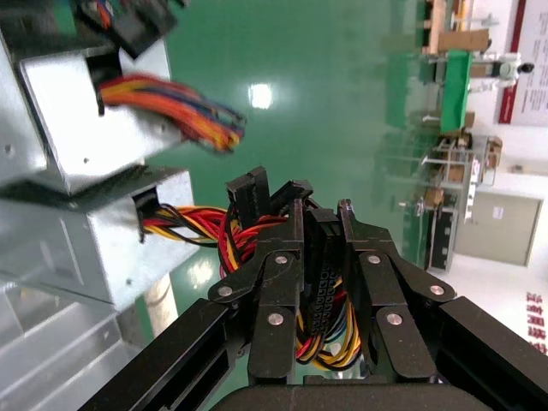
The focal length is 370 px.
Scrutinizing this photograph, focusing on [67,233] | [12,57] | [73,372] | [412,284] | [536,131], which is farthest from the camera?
[536,131]

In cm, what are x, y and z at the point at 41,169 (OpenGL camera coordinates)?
(-11.6, 1.8, -19.4)

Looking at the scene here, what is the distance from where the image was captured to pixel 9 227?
0.833 ft

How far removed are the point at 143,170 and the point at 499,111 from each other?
661.9 cm

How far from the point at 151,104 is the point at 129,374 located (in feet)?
0.550

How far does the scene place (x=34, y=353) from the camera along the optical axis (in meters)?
0.333

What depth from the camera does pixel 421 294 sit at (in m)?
0.095

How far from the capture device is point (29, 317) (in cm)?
33.5

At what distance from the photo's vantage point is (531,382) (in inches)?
2.72

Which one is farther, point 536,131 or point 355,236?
point 536,131

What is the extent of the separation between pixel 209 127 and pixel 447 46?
17.630ft

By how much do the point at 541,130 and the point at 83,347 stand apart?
6.760 metres

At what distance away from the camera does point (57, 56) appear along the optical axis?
185 millimetres

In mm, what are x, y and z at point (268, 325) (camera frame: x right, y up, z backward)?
(-1, -28, -86)

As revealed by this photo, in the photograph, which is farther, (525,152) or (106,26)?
(525,152)

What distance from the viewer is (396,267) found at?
106mm

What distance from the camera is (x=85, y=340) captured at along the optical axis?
1.266 feet

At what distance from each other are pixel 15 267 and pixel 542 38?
6.586m

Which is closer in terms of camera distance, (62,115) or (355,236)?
(355,236)

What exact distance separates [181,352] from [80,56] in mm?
173

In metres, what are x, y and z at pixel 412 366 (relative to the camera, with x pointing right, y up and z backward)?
(0.028, -0.032, -0.073)

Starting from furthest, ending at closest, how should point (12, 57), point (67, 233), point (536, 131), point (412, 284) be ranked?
point (536, 131) → point (67, 233) → point (12, 57) → point (412, 284)

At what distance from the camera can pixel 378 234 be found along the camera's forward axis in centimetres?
12.5
